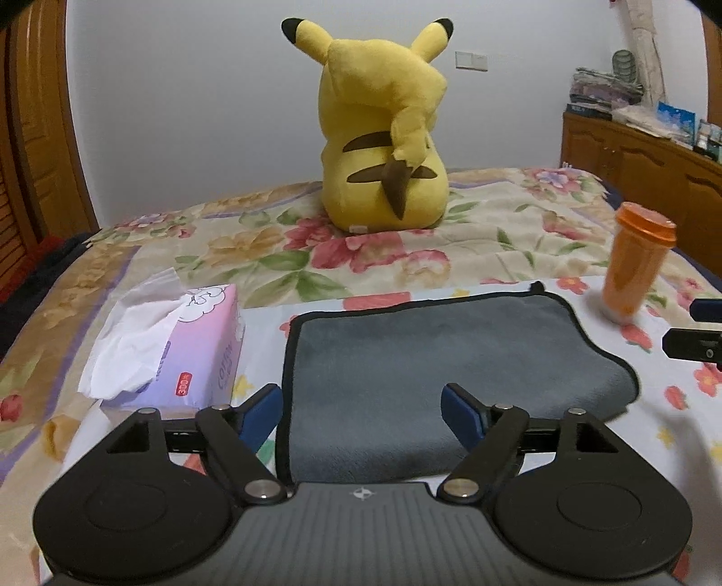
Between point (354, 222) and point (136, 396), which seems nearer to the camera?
point (136, 396)

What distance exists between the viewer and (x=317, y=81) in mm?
1212

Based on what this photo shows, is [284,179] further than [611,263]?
Yes

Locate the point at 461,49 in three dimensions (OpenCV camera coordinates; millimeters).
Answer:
(460, -1254, 1186)

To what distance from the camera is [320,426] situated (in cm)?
22.2

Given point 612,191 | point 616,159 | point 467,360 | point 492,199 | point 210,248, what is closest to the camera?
point 467,360

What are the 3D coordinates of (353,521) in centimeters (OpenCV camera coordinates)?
(-0.2, 3.7, 5.1)

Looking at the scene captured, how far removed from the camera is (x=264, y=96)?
1.21 m

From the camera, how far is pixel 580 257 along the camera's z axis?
49.4 centimetres

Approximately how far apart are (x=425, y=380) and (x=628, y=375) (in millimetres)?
185

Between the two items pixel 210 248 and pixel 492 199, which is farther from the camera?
pixel 492 199

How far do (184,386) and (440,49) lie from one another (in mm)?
735

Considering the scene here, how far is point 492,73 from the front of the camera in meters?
1.26

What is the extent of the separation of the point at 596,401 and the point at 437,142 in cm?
156.0

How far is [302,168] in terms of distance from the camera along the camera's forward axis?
1.44 m

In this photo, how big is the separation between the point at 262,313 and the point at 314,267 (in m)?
0.14

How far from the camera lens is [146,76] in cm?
100.1

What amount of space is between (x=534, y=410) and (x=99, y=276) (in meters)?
0.67

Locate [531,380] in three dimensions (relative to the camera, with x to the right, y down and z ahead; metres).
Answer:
(0.138, 0.057, 0.251)

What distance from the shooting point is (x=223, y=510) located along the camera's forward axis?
0.05m

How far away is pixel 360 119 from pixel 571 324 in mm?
446

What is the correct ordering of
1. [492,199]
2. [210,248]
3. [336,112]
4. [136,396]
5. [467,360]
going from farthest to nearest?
1. [492,199]
2. [210,248]
3. [336,112]
4. [467,360]
5. [136,396]

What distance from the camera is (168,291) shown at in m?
0.27
